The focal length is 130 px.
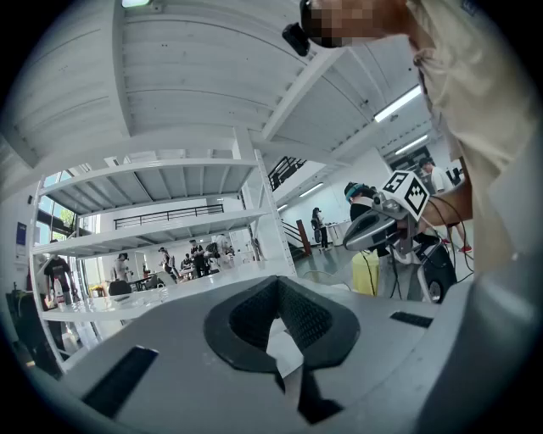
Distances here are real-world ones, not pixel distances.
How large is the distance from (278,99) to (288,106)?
24.1cm

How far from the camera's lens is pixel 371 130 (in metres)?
2.136

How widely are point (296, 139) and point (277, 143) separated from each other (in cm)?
57.6

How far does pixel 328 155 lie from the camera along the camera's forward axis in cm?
304.2

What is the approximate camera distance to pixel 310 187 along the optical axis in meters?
4.928

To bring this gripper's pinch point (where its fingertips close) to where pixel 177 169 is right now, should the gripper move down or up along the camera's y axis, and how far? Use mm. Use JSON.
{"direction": "up", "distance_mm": 398}

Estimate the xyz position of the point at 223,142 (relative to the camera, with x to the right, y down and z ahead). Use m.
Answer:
(-0.703, -1.024, 1.569)

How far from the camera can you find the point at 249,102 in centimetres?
129.7

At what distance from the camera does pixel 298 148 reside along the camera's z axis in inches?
91.19

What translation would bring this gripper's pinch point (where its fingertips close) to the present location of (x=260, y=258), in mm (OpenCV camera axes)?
(-157, 423, 1275)

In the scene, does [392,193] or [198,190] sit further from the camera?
[198,190]

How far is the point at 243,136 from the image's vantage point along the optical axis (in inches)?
64.63

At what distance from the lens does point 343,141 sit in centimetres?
270.7

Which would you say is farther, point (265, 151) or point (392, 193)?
point (265, 151)

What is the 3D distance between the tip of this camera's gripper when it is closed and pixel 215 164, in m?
0.942

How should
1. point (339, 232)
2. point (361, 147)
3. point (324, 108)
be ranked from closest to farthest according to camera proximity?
point (324, 108), point (361, 147), point (339, 232)

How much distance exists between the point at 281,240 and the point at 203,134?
1641mm

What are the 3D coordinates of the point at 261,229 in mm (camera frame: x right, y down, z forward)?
(-136, 141, 1381)

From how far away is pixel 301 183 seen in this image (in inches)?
167.04

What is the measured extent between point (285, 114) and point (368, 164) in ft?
11.296

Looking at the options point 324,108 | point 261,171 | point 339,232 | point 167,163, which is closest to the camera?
point 167,163

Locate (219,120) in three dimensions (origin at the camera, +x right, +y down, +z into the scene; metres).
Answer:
(-0.759, -1.326, 1.450)

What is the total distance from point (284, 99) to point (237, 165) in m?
1.273

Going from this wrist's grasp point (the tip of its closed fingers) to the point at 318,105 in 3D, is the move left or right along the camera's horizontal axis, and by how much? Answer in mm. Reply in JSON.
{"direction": "right", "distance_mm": 691}

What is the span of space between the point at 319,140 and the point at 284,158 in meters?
2.278

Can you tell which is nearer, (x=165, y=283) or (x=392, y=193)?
(x=392, y=193)

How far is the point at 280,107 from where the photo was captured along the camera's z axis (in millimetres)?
1416
